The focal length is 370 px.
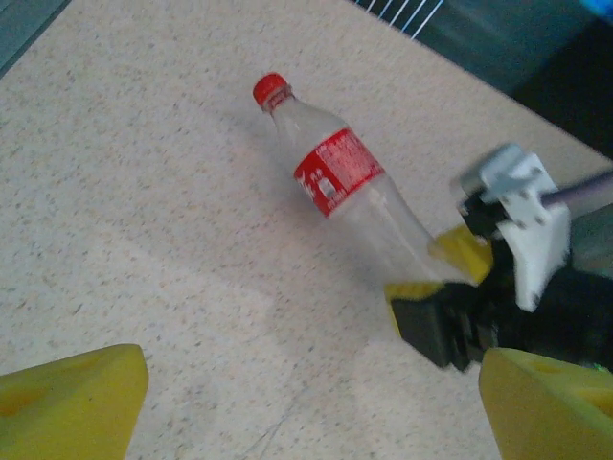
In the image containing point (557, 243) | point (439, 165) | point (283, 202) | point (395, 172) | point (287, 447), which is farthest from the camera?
point (439, 165)

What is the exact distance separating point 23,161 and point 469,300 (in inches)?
12.79

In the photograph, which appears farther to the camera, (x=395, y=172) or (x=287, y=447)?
(x=395, y=172)

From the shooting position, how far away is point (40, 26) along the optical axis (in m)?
0.32

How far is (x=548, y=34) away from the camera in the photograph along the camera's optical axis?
472 millimetres

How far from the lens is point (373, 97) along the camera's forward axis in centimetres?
44.6

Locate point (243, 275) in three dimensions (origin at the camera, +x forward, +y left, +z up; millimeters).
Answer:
(311, 52, -38)

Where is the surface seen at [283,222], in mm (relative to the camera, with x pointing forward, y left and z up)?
(342, 20, 6)

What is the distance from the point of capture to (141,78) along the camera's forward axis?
337 millimetres

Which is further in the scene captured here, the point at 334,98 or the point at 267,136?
the point at 334,98

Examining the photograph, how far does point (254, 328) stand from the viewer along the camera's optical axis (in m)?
0.30

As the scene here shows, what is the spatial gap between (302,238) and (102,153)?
18.1 centimetres

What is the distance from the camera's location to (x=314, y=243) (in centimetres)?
34.7

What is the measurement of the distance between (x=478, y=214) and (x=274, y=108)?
178 millimetres

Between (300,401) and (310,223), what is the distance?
153 millimetres

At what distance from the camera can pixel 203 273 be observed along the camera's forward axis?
0.980ft

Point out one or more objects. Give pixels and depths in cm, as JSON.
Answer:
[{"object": "red label", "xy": [337, 172], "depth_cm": 27.1}]

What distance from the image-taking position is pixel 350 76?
443 millimetres
